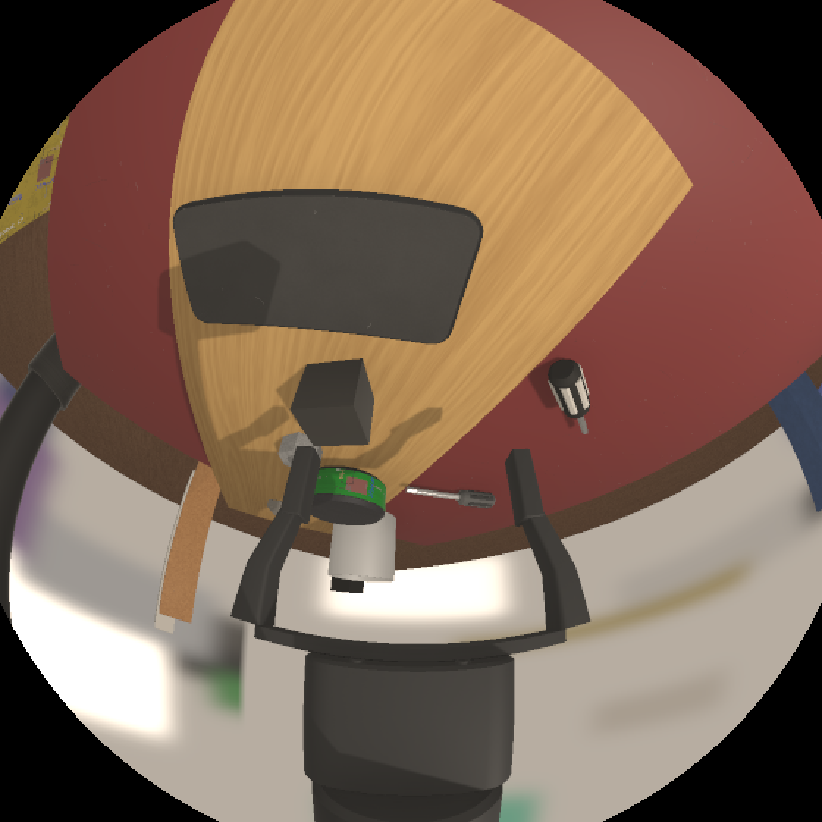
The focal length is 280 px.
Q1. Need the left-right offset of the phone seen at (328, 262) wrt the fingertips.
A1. left by 0.036 m

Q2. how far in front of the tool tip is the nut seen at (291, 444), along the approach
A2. 0.044 m

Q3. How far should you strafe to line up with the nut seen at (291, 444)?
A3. left by 0.095 m

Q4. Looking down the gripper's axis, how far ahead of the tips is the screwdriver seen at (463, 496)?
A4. 0.046 m

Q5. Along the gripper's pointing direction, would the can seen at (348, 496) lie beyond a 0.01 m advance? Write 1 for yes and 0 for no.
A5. 1

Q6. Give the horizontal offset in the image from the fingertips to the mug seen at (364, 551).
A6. left by 0.056 m

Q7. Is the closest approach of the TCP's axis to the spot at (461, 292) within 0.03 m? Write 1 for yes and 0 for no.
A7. 0

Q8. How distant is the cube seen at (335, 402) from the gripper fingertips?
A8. 0.046 m

